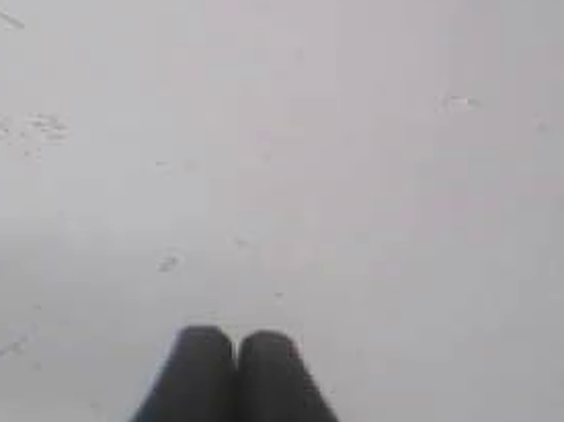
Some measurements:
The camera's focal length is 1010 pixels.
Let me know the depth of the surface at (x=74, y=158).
391 mm
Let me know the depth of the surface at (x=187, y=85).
434 mm
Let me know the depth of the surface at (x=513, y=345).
332 mm
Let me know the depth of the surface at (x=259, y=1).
492 mm
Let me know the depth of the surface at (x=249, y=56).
453 mm
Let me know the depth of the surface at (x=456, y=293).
348 mm
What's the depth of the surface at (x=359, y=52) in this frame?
461 mm
